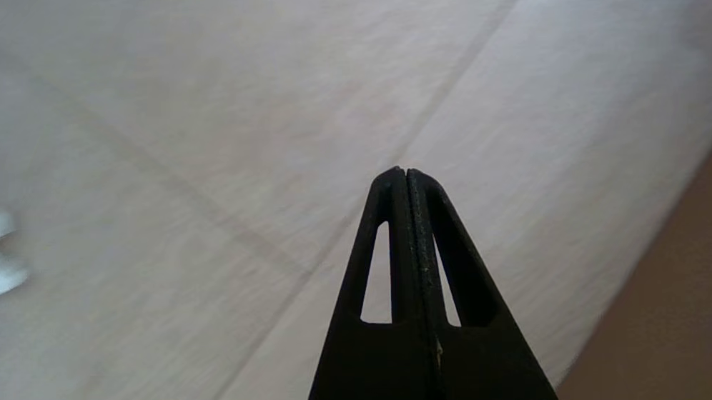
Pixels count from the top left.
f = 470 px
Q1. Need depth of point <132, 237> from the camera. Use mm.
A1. 235 mm

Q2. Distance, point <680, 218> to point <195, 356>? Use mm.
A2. 247 mm

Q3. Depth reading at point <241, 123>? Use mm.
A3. 220 mm

